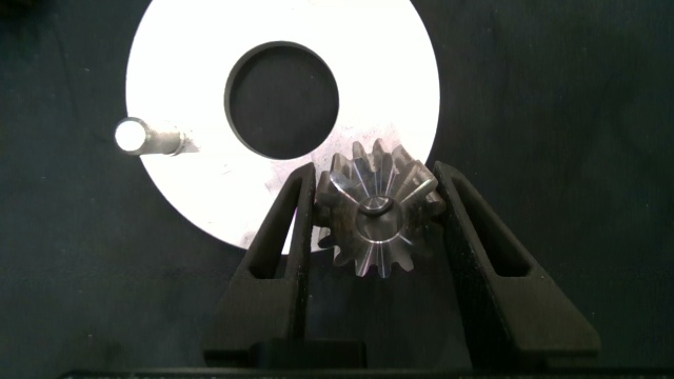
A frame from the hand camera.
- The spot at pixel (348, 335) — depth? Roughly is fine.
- about 17 cm
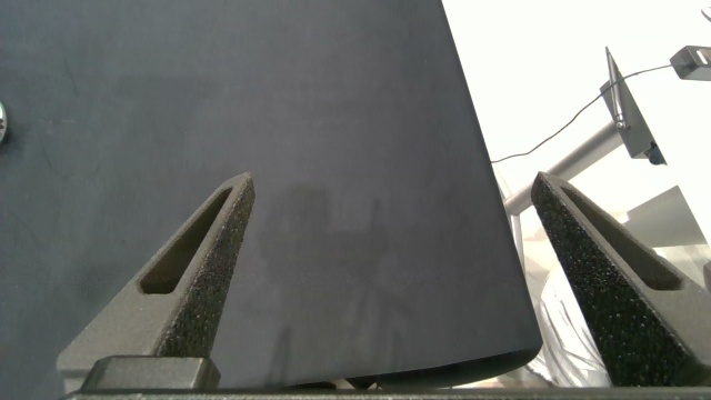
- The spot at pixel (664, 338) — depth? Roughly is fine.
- about 7 cm
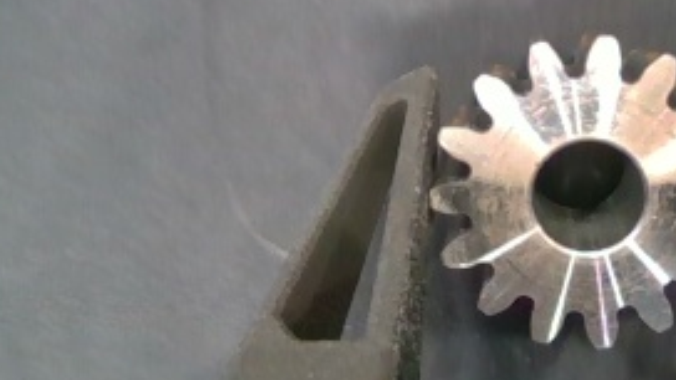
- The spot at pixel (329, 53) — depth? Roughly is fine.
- about 14 cm
